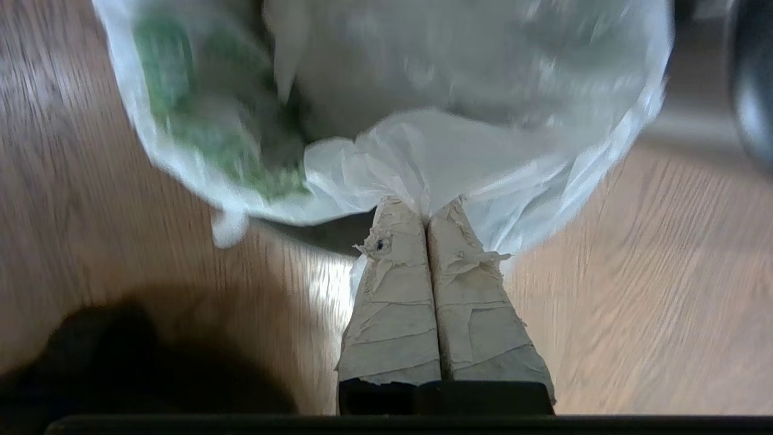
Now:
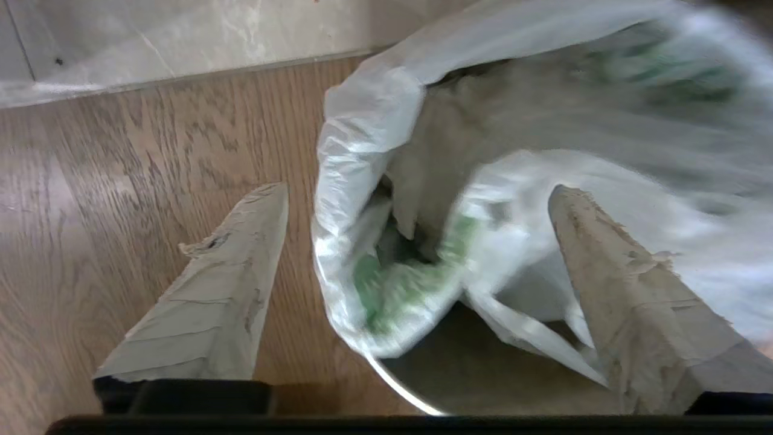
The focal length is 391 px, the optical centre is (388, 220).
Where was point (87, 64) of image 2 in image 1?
out of view
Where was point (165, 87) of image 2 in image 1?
out of view
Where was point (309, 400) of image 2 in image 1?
[196, 303]
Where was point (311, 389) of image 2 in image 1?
[199, 291]
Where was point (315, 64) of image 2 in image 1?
out of view
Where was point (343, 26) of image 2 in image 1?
out of view
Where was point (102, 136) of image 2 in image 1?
out of view
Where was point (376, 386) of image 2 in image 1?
[269, 294]
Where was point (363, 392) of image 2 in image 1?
[255, 299]
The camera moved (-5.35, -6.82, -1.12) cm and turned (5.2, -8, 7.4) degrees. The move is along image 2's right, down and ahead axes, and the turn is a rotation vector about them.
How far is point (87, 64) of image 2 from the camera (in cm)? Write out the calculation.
Same point in image 1: out of view, so can't triangulate
Depth by eye ≈ 43.3 cm
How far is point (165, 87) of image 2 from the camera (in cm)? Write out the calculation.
Same point in image 1: out of view, so can't triangulate
Depth by eye ≈ 43.7 cm
